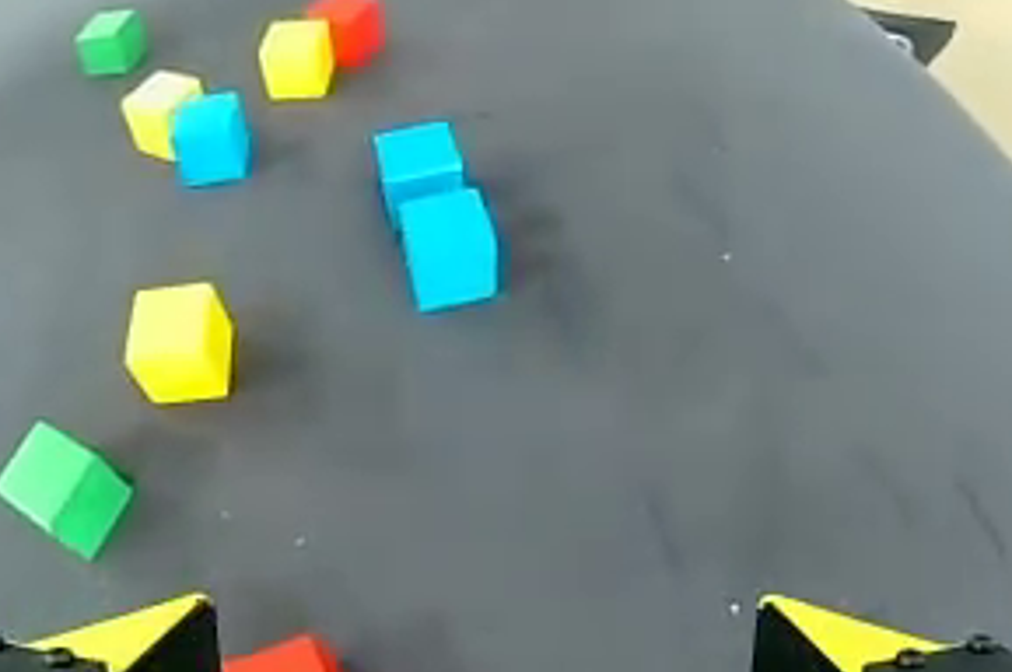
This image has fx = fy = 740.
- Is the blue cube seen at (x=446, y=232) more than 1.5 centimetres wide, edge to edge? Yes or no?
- Yes.
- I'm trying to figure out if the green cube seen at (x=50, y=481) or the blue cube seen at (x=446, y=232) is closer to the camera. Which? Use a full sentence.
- Of the blue cube seen at (x=446, y=232) and the green cube seen at (x=50, y=481), the one nearer the lens is the green cube.
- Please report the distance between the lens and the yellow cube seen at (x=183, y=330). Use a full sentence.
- By my estimate, the yellow cube seen at (x=183, y=330) is 23.3 centimetres from the camera.
